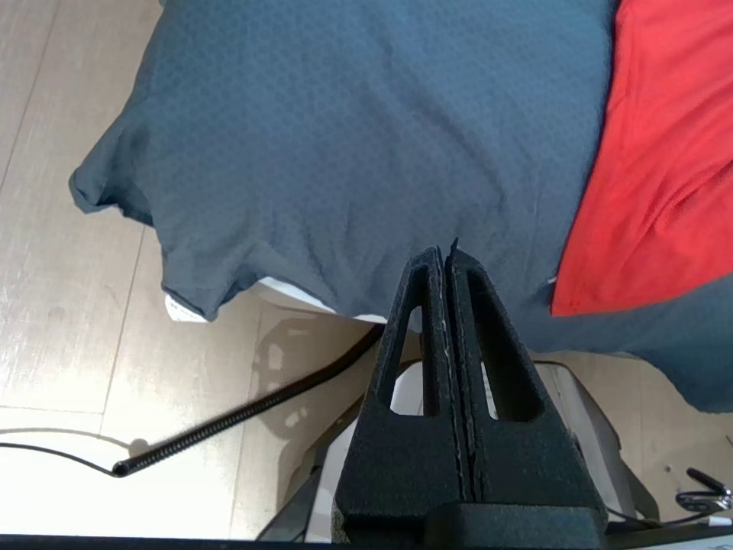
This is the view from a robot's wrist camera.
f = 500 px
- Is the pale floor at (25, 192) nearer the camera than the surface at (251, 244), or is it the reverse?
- The surface at (251, 244).
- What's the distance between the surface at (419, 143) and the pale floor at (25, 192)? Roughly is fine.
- Around 730mm.
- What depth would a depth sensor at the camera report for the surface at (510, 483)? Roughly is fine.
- Around 69mm.
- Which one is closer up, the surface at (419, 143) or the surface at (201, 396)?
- The surface at (419, 143).
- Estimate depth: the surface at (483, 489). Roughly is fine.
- Around 68mm.
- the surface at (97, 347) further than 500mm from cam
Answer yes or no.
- Yes.
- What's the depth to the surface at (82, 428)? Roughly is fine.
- Around 755mm.
